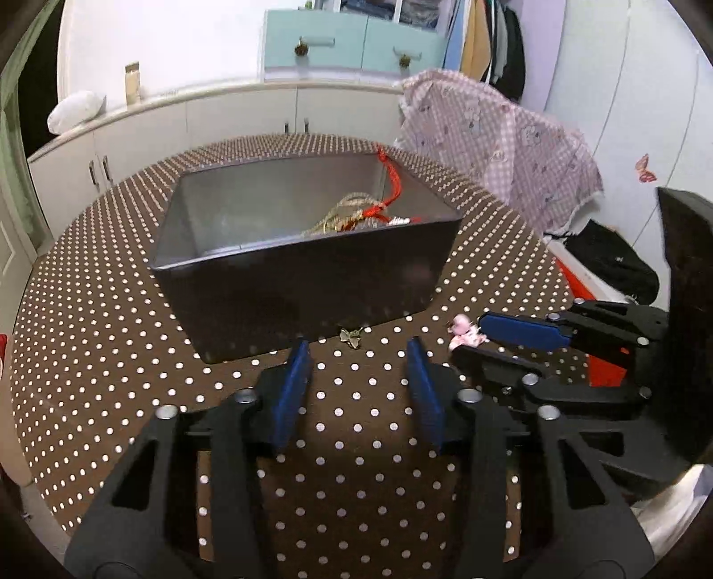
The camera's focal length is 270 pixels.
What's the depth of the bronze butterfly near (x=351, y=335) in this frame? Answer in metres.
0.147m
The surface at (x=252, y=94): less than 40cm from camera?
No
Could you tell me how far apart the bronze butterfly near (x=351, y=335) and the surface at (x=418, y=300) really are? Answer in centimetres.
4.4cm
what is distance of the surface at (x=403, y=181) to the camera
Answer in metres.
0.168m
